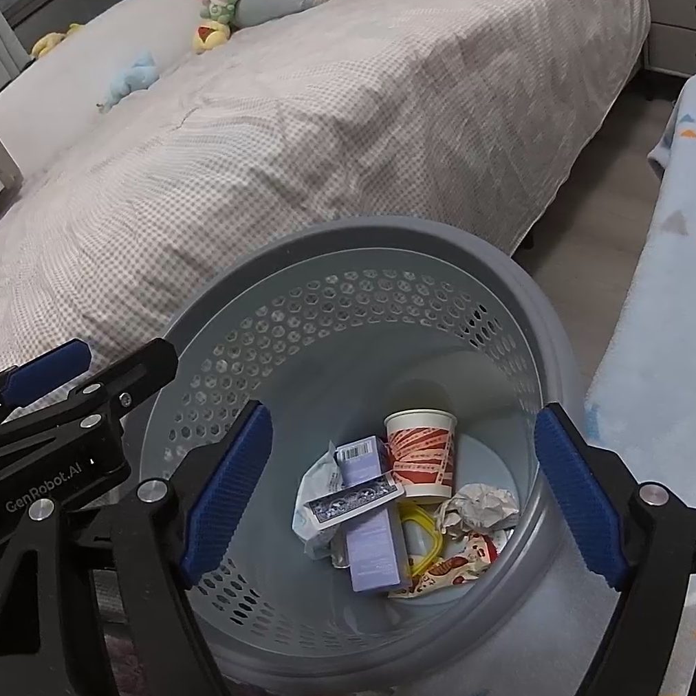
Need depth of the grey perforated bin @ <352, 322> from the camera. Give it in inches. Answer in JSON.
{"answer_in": 12.7}
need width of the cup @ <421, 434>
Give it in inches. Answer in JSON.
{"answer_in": 2.3}
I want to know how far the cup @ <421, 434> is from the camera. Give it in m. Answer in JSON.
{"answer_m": 0.373}
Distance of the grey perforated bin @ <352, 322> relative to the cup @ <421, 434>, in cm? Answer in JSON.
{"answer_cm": 12.9}
